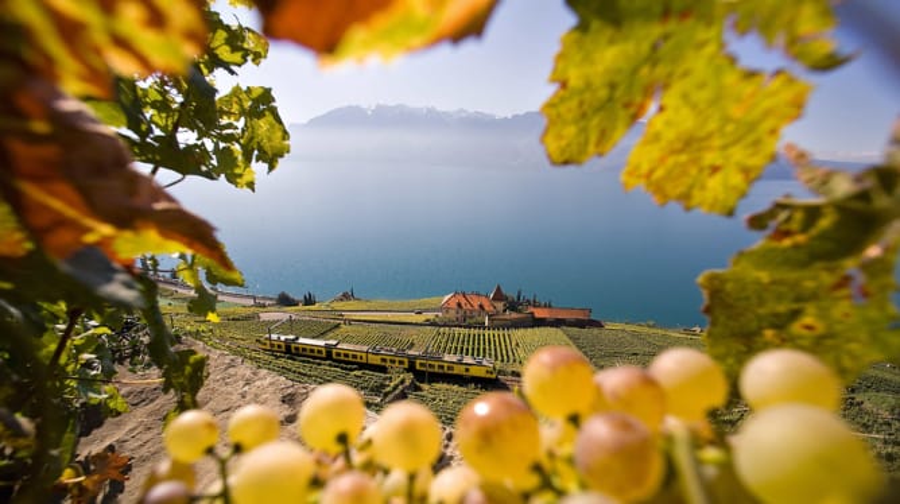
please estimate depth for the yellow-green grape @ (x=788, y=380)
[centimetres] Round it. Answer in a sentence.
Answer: The z-distance from the camera to the yellow-green grape @ (x=788, y=380) is 8 cm.
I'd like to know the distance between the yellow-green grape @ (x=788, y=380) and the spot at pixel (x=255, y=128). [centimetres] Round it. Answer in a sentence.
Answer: The yellow-green grape @ (x=788, y=380) and the spot at pixel (x=255, y=128) are 11 cm apart.
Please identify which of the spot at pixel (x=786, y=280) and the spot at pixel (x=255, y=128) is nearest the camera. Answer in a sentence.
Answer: Checking the spot at pixel (x=786, y=280) against the spot at pixel (x=255, y=128), the one with less depth is the spot at pixel (x=786, y=280).
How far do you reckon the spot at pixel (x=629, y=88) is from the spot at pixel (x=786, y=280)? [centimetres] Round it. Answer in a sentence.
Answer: The spot at pixel (x=786, y=280) lies at a distance from the spot at pixel (x=629, y=88) of about 4 cm.
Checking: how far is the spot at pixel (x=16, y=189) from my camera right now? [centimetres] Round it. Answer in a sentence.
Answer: The distance from the camera to the spot at pixel (x=16, y=189) is 8 cm.
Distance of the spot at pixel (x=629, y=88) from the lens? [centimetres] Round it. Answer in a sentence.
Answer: The spot at pixel (x=629, y=88) lies at roughly 9 cm from the camera.
